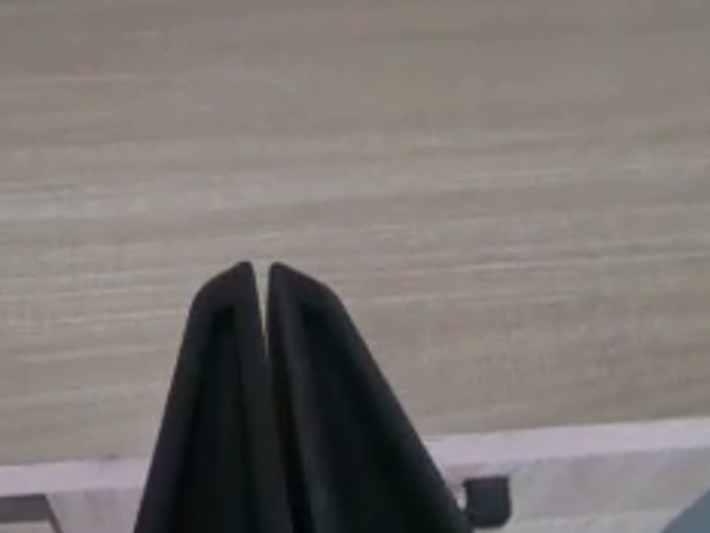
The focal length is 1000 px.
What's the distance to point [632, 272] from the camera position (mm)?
445 millimeters
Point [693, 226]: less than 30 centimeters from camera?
No
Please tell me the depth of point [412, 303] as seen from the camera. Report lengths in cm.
42.5 centimeters
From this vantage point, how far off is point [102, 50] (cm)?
48.0 centimeters
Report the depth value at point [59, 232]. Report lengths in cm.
42.1 centimeters
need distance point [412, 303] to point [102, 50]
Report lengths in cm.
19.6 centimeters
